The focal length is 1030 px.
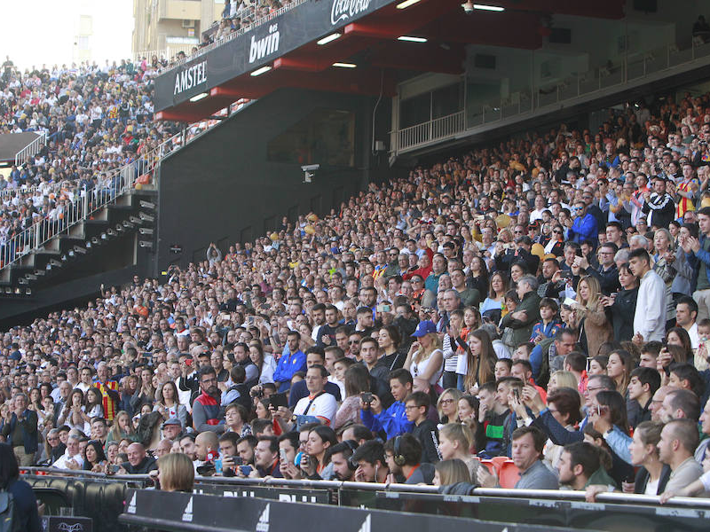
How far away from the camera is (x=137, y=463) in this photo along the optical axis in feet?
33.1

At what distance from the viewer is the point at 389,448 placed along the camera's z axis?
23.7ft

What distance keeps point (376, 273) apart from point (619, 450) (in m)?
9.85

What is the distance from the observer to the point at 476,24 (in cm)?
2160

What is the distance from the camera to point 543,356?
31.6 ft

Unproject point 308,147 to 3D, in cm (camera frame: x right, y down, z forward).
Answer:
(-131, -334, 2909)

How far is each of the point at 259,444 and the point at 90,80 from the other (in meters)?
33.2

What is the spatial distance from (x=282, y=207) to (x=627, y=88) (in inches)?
455

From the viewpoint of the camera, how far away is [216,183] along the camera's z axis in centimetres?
2846

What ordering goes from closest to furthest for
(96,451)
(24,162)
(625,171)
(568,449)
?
1. (568,449)
2. (96,451)
3. (625,171)
4. (24,162)

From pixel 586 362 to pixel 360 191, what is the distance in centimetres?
2003

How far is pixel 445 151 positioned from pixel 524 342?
17.0 meters

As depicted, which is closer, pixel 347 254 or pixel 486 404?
pixel 486 404

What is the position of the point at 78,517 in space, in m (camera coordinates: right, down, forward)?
(-2.30, 2.10, 8.59)

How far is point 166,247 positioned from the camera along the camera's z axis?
92.0 ft

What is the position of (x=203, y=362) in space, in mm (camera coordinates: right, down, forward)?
(-2122, 1350, 14456)

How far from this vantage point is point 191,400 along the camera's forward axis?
13315 millimetres

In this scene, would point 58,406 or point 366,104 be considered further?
point 366,104

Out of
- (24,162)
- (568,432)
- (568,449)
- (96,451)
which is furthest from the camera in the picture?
(24,162)

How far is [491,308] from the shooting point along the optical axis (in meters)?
11.7

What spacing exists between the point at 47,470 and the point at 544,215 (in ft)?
23.3

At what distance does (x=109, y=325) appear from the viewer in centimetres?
2325

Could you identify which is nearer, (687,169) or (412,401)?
(412,401)
